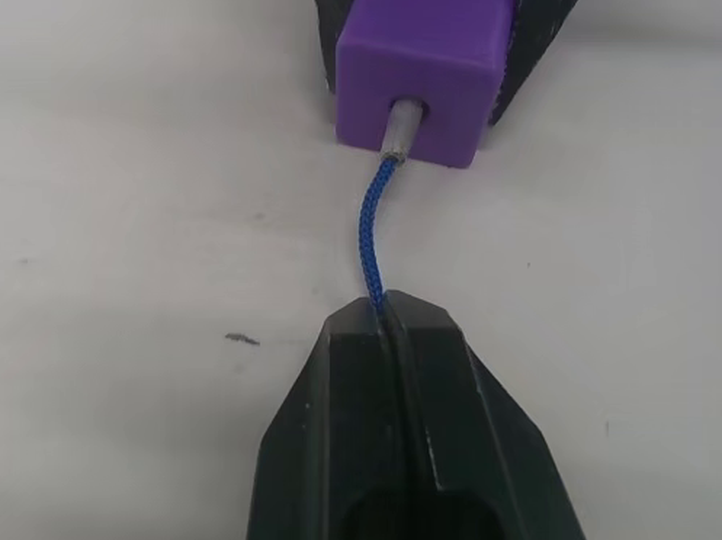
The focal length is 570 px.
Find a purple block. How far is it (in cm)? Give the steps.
Pixel: (424, 37)
Edge pixels: (340, 38), (504, 68)
Apparent span = √((504 - 340)² + (68 - 38)²) = 167 px
Real span ≈ 2.7 cm
Depth = focal length × real span / apparent span = 570 × 2.7 / 167 = 9.2 cm
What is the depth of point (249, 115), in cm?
12.0
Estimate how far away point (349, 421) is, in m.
0.06
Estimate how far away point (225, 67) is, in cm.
12.7
